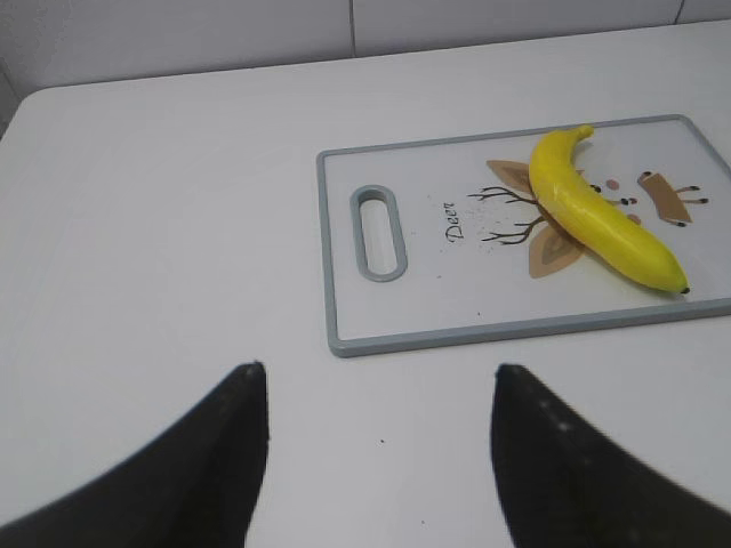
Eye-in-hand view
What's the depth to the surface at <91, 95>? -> 63.3 centimeters
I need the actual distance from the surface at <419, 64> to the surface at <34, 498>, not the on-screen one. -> 54.1 centimeters
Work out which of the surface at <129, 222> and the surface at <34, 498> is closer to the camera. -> The surface at <34, 498>
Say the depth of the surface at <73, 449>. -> 36.2 centimeters
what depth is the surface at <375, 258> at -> 45.2 centimeters
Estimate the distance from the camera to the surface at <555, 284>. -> 42.3 centimeters
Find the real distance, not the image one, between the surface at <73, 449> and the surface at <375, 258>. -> 24.6 centimeters
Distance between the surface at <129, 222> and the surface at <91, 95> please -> 22.6 centimeters
